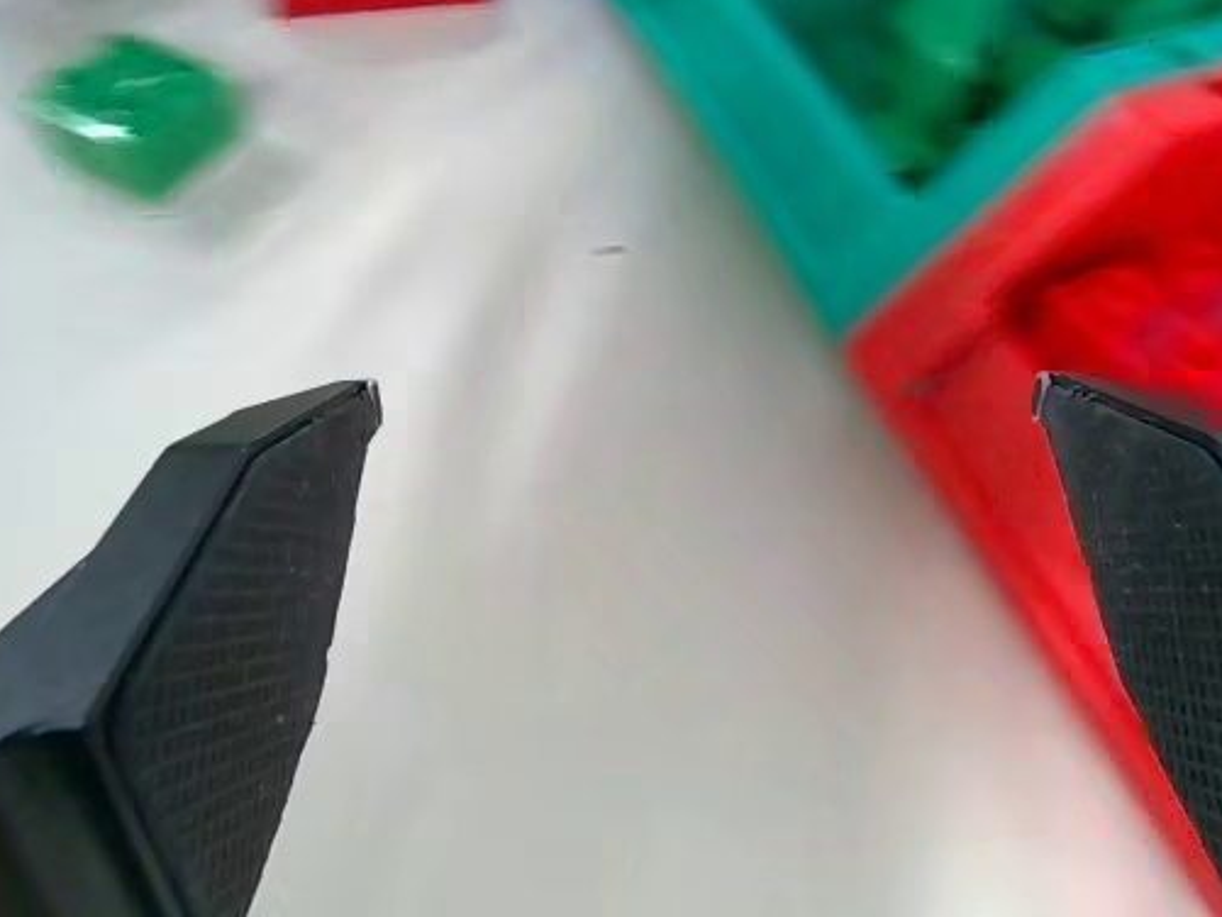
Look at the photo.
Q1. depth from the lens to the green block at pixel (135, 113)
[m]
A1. 0.218 metres

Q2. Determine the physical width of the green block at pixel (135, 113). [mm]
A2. 38 millimetres

